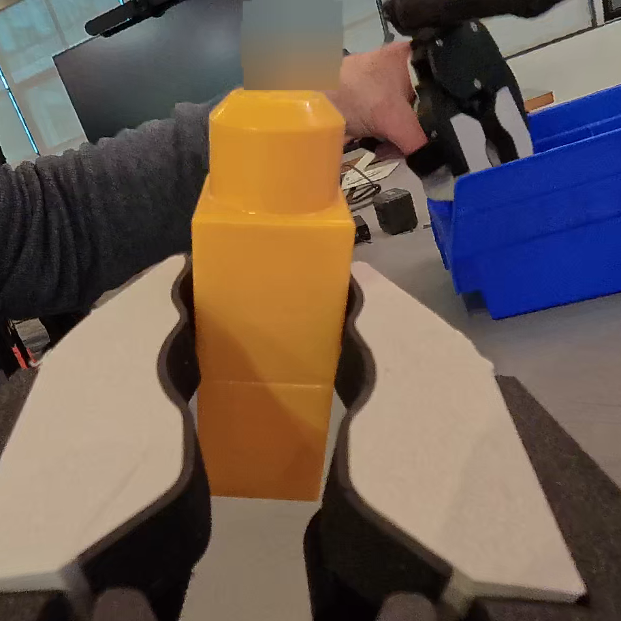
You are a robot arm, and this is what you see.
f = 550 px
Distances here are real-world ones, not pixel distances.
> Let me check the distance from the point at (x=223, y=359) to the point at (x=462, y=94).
35.0 centimeters
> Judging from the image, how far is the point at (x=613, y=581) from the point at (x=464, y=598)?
1.7 centimeters
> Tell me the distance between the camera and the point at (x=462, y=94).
40.1 centimeters
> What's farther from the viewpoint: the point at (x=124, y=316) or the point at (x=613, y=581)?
The point at (x=124, y=316)
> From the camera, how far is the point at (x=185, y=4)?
355.7 centimeters
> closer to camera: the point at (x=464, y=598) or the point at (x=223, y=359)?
The point at (x=464, y=598)
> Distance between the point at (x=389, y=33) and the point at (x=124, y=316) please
503.4 centimeters
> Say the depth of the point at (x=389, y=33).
455.7 centimeters
